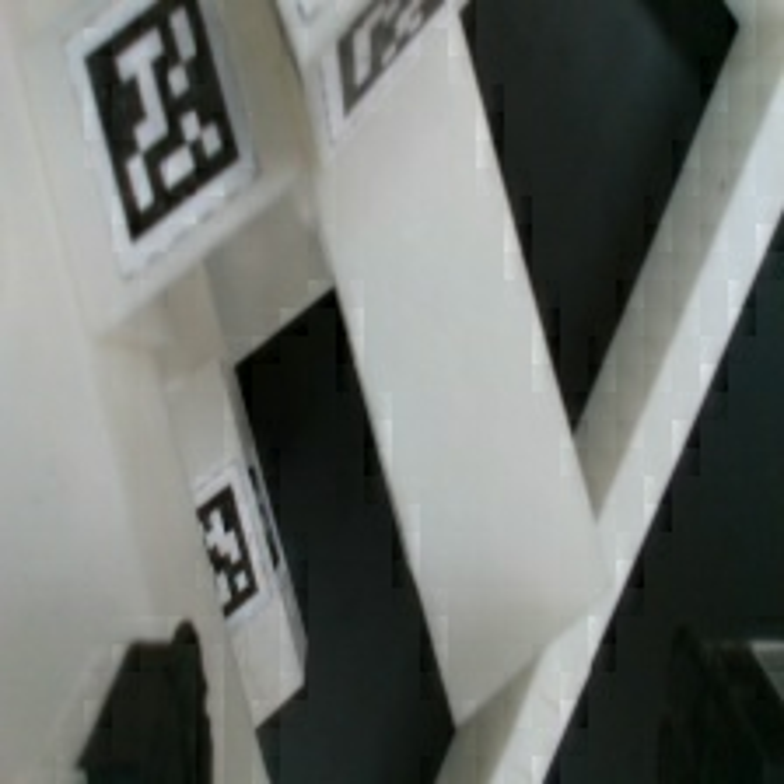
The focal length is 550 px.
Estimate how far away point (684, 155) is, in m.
0.22
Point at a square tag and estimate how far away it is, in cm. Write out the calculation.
Pixel: (166, 124)
Edges: (97, 146), (240, 110)
Size in pixels = √((240 - 97)² + (146 - 110)²) = 147 px
Real size ≈ 2.4 cm
Distance = focal length × real size / size in pixels = 550 × 2.4 / 147 = 9.0 cm
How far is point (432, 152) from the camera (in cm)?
9.5
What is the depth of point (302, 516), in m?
0.21
